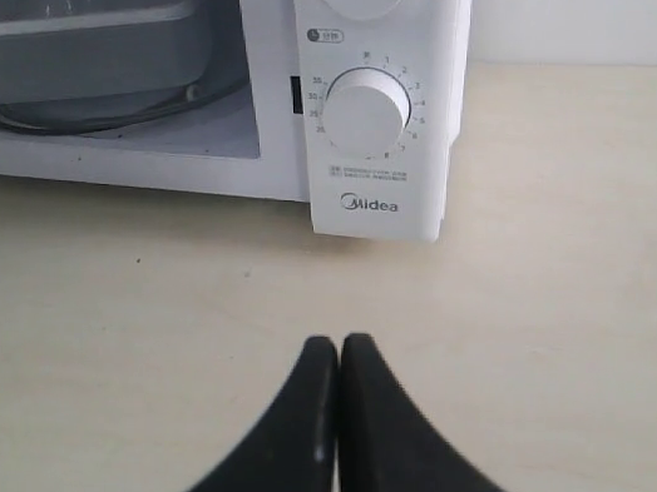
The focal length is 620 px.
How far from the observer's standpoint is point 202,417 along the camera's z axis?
0.321 metres

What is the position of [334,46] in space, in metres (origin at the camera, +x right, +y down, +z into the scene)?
(0.003, -0.104, 0.318)

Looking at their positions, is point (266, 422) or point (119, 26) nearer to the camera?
point (266, 422)

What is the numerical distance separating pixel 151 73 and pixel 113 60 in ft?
0.089

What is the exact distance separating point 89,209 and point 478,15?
16.81 inches

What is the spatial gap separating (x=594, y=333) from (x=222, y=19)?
36.2cm

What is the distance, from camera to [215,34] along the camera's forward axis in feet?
1.614

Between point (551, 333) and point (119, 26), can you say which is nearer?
point (551, 333)

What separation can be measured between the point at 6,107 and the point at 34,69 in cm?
4.1

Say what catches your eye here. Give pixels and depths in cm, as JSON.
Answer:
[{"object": "dial panel", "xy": [370, 109], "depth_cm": 32.1}, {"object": "container", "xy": [82, 28], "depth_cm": 43.6}]

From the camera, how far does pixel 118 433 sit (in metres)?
0.317

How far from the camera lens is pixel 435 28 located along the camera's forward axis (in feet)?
0.986

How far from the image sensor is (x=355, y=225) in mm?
391

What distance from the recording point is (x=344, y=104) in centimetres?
32.3

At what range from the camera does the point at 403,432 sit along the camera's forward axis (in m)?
0.082

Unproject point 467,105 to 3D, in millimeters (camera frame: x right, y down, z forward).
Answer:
(133, -134, 583)

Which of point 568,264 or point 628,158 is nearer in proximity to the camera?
point 568,264

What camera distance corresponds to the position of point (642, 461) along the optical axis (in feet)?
0.947
